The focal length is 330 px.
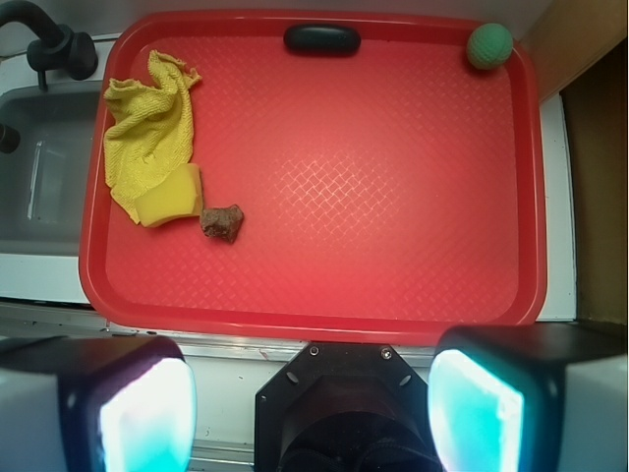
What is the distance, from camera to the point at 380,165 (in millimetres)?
282

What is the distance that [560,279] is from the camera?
0.28 metres

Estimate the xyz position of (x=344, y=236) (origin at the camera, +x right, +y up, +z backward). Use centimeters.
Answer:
(3.9, 0.4, -27.6)

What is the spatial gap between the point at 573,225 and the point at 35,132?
52.3 centimetres

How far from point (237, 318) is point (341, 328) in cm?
8.5

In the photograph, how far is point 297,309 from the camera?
0.27m

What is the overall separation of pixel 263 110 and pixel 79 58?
180 millimetres

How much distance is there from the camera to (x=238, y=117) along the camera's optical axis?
0.29 meters

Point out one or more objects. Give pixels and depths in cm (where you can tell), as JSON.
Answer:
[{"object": "red tray", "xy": [324, 310], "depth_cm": 27.0}, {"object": "grey sink", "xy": [39, 177], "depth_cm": 29.7}, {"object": "pale yellow sponge", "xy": [172, 200], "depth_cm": 26.5}, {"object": "dark faucet", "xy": [44, 44]}, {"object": "small brown rock", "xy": [223, 222], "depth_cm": 26.0}, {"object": "green ball", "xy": [490, 46], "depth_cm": 26.4}]

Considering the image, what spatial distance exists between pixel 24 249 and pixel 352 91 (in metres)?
0.34

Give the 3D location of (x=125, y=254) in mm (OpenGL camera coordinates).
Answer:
(-151, -12, -277)

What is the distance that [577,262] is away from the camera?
0.28 metres

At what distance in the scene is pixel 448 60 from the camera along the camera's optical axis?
29.0 cm

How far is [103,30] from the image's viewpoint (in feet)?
0.97

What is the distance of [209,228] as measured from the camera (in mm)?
261
